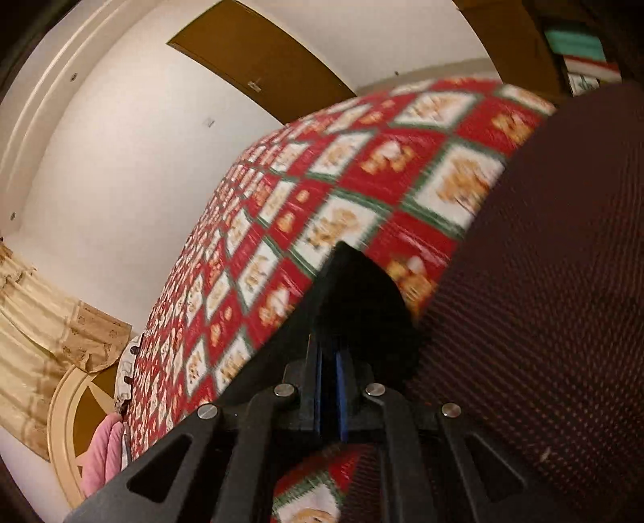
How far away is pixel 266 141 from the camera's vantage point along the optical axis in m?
0.884

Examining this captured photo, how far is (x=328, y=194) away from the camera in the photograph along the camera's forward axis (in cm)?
29.1

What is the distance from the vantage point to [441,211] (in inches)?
6.45

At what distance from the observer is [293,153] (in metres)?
0.502

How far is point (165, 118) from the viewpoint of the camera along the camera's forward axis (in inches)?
63.97

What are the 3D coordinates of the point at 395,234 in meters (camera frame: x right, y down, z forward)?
(0.056, -0.033, 0.187)

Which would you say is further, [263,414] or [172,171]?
[172,171]

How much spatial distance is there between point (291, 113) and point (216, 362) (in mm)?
2584

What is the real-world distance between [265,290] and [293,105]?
2.568 metres

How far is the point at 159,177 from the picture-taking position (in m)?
1.823

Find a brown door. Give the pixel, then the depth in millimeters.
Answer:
(258,77), 1822 millimeters

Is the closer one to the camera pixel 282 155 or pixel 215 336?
pixel 215 336

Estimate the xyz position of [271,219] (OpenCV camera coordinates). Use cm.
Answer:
(-8.6, -9.4, 38.9)

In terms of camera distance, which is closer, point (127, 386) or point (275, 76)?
point (127, 386)

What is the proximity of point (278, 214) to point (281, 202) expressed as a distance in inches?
1.30

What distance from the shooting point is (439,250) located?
15.3 centimetres

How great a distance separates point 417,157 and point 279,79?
2.636 m

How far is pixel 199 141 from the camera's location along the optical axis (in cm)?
189.5

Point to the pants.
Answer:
(362, 298)
